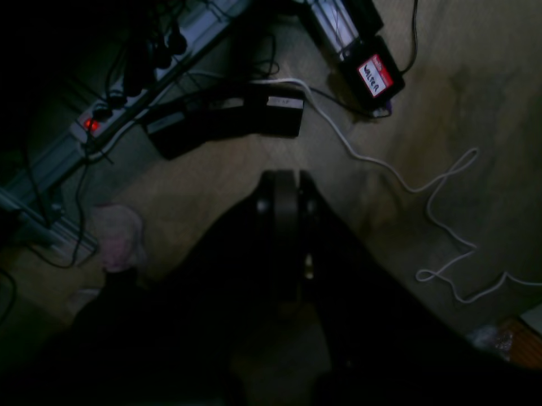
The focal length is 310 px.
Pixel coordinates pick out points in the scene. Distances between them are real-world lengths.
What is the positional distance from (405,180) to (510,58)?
317 mm

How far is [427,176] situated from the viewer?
68.9cm

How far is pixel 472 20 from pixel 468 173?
1.045 feet

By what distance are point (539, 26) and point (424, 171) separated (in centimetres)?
35.4

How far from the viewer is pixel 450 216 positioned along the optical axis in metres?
0.74

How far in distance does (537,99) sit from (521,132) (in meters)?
0.07

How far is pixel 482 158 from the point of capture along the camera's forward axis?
68.4 cm

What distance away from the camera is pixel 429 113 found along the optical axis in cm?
63.4

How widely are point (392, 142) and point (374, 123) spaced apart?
61 millimetres

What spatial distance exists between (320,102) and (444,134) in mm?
287

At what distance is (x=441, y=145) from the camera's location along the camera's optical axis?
0.66 meters

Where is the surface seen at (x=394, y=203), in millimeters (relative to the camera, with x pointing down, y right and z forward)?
(2, 291, 709)

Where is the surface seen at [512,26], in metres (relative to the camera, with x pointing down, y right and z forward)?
(-0.349, 0.477, 0.581)

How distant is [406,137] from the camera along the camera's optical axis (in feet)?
2.13

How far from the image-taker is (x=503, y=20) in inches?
22.70

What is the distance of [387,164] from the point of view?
670 millimetres

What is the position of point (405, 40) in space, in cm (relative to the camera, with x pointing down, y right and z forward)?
(-31.3, 25.9, 57.8)

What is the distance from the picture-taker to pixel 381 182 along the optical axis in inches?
27.04
